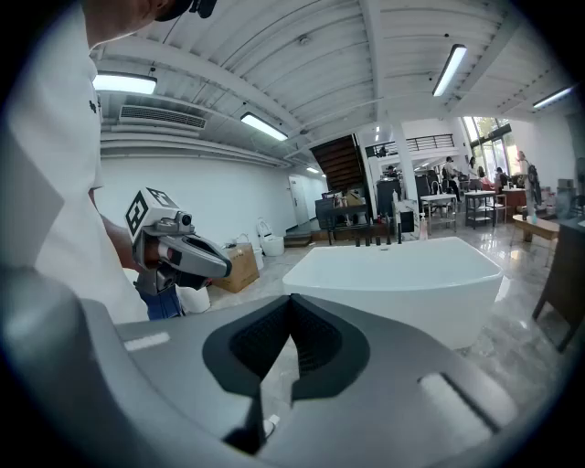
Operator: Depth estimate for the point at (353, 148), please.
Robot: 361 cm
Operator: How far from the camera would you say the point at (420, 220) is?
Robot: 268 cm
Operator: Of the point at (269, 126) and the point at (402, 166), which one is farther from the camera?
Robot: The point at (402, 166)
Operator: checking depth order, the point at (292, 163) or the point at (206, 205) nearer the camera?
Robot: The point at (206, 205)
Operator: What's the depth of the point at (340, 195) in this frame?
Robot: 416 cm
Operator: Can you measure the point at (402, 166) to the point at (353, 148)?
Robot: 166 cm
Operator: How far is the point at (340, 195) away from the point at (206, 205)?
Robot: 370 cm
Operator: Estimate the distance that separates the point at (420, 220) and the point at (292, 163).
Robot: 431 cm
